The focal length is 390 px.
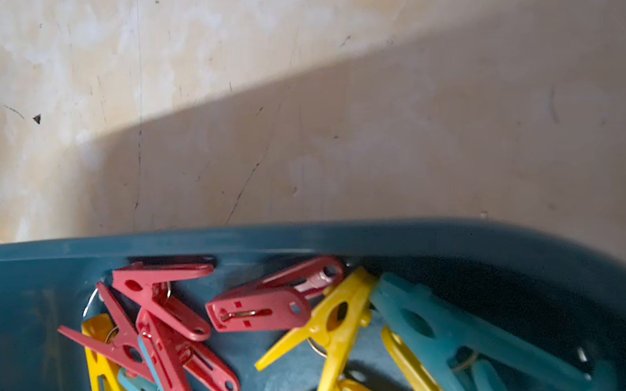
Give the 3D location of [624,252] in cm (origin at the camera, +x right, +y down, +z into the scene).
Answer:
(8.0, 1.5, 12.3)

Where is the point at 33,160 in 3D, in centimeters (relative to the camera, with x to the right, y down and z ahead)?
(-17.1, -2.2, 21.0)

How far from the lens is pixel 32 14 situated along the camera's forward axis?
20.5 centimetres

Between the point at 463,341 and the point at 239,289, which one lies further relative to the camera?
the point at 239,289

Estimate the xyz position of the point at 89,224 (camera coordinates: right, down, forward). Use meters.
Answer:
(-0.124, 0.014, 0.195)

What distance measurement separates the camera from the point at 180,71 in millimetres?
169

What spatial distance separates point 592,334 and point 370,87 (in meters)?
0.092

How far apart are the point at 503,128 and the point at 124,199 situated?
0.161m

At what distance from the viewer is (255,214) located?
160 millimetres

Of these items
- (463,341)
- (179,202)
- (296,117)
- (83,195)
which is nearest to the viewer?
(463,341)

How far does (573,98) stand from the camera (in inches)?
4.93

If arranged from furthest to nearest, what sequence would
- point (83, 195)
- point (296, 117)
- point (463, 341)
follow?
point (83, 195) → point (296, 117) → point (463, 341)

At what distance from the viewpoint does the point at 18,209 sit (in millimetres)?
218

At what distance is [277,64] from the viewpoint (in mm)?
153

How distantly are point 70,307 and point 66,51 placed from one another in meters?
0.132

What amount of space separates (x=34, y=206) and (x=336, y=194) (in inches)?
7.56

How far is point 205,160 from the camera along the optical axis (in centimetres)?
16.6

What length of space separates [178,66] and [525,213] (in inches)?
5.51

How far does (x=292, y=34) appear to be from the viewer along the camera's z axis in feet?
0.495

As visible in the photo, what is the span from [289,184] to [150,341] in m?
0.090

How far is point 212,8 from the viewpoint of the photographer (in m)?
0.163

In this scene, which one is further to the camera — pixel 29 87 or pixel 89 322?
pixel 29 87

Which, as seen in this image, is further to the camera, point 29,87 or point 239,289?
point 29,87
